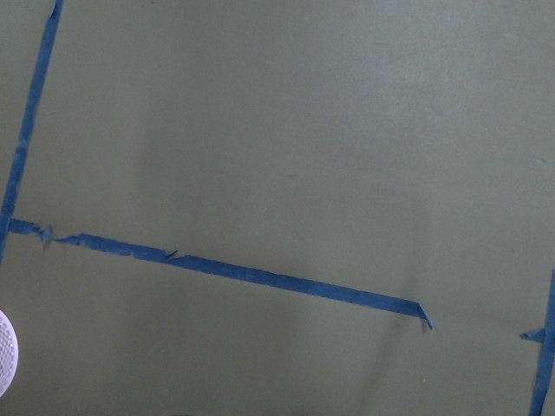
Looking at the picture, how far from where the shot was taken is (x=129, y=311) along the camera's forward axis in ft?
0.94

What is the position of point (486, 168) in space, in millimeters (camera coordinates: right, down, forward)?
(146, -27, 282)

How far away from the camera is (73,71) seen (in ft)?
1.00

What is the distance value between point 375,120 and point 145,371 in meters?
0.24

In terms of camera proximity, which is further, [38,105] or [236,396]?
[38,105]

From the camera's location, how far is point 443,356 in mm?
273

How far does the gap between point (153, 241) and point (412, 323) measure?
19.2cm

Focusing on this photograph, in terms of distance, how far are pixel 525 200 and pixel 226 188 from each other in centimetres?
21.0

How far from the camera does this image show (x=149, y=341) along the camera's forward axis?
0.28 metres

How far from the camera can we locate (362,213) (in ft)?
0.93

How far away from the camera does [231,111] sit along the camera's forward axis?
0.29 m

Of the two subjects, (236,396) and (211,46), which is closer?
(236,396)

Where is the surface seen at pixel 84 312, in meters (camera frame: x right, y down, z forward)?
(-0.140, 0.076, 0.289)

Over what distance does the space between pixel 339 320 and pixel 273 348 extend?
50 millimetres

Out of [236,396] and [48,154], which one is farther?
[48,154]

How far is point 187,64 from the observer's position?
300 millimetres

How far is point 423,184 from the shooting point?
0.28 metres

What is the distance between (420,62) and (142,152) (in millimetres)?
213

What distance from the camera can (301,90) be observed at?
294 mm

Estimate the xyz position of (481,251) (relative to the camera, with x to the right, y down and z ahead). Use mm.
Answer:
(141, 31, 278)

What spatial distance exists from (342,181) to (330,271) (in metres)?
0.07
